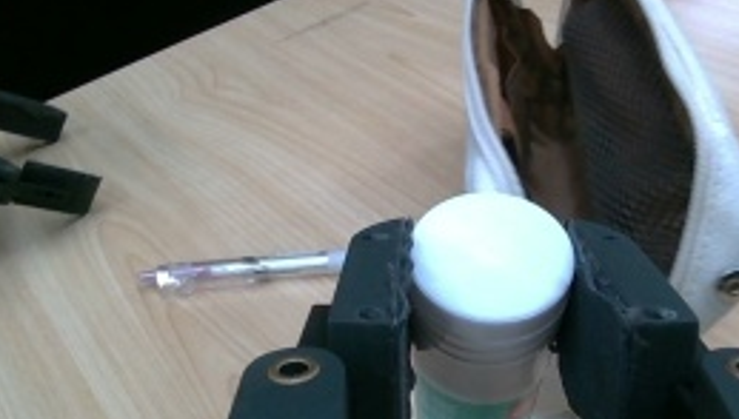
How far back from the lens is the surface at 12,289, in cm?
The camera is 33.6 cm from the surface at 12,289.
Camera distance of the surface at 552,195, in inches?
That's 12.3 in.
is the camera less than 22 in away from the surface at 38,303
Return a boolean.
True
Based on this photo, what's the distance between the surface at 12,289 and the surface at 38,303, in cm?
Approximately 2.2 cm.
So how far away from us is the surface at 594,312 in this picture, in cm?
The camera is 8.0 cm from the surface at 594,312.
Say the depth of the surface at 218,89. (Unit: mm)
It's 458 mm away.
